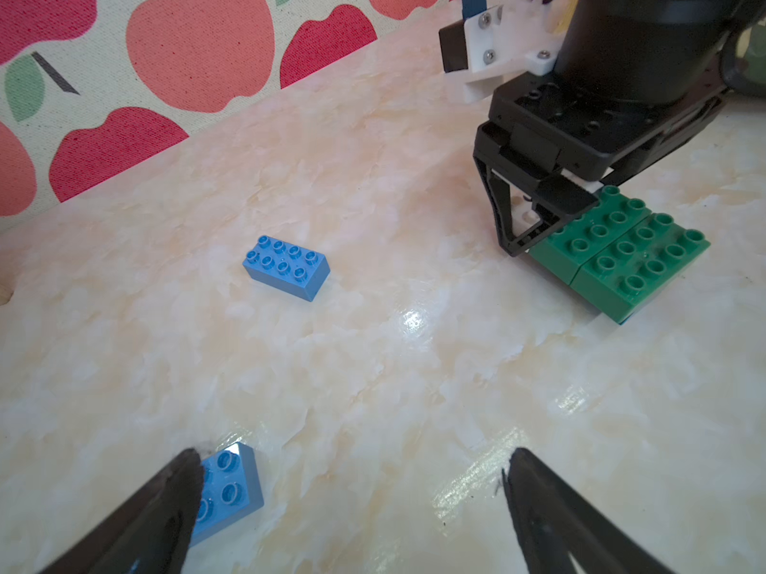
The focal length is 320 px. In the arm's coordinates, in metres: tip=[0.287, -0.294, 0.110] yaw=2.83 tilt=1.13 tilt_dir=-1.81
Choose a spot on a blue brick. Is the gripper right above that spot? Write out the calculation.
Blue brick: pixel (284, 266)
Where the gripper would land: (388, 497)
Error right in the image ≈ -0.070 m
Error up in the image ≈ 0.143 m
Image right, in the arm's axes = (cos(yaw), sin(yaw)) = (cos(2.83), sin(2.83)) = (-0.952, 0.307)
Image up, in the arm's axes = (-sin(yaw), cos(yaw)) = (-0.307, -0.952)
Move = error right * image right + error up * image up = -0.070 * (-0.952, 0.307) + 0.143 * (-0.307, -0.952) = (0.023, -0.158) m
New position = tip + move = (0.287, -0.294) + (0.023, -0.158) = (0.310, -0.452) m
Length of the move = sqrt(0.023^2 + (-0.158)^2) = 0.160 m
Lined up (within 0.02 m)? 0.160 >= 0.02, so no
